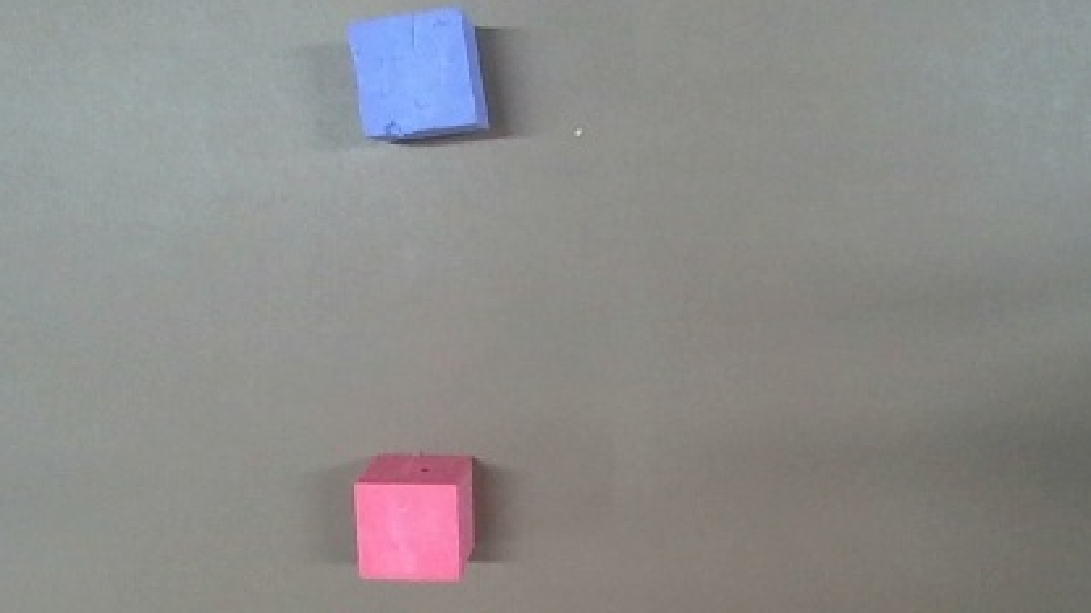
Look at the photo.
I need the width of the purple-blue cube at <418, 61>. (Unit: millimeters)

~63 millimeters.

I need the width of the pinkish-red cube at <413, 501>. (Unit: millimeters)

~64 millimeters.

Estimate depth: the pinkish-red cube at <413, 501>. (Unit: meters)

~0.579 meters.

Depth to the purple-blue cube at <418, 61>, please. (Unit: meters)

~0.529 meters.

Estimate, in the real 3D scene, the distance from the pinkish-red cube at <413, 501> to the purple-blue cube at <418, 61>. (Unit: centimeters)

~23.9 centimeters.

